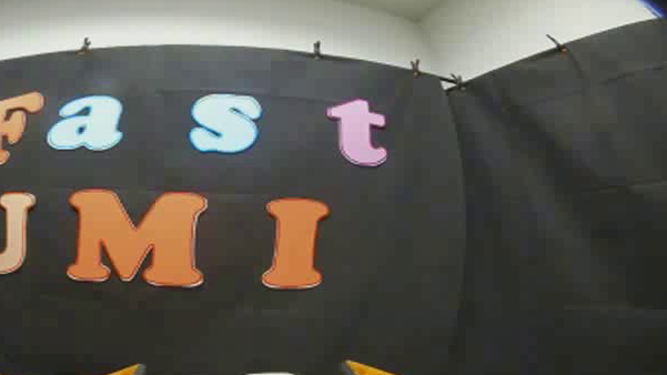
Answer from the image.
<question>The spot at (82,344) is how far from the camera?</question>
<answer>28.1 inches</answer>
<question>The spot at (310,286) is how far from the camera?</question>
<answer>38.0 inches</answer>
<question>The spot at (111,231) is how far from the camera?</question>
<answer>32.2 inches</answer>
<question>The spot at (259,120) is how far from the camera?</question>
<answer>41.0 inches</answer>
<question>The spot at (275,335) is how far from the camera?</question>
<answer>35.4 inches</answer>
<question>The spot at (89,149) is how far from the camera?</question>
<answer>33.7 inches</answer>
